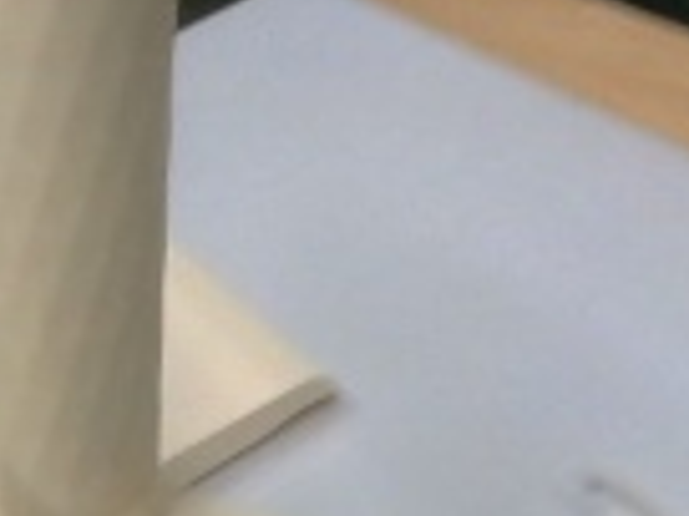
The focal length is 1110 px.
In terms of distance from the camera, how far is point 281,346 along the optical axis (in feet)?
1.236

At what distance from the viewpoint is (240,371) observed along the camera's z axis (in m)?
0.370

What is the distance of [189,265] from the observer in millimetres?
422

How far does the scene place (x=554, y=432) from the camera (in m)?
0.335

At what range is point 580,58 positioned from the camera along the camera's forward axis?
0.539 meters

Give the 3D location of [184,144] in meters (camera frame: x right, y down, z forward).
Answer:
(-0.072, -0.050, 0.495)

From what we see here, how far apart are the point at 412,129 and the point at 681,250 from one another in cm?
13.2

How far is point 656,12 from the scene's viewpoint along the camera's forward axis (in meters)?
1.564

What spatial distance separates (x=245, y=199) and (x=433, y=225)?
0.266 feet

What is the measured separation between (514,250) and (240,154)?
13.8cm

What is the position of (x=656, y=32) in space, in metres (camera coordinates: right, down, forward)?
(0.147, -0.106, 0.550)

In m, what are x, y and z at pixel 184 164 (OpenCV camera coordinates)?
(-0.070, -0.040, 0.483)

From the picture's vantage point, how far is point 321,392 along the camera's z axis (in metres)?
0.351

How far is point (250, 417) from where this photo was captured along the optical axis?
0.343 meters

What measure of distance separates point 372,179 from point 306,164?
3.2cm

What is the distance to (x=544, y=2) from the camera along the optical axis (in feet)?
1.921

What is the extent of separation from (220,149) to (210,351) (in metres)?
0.134
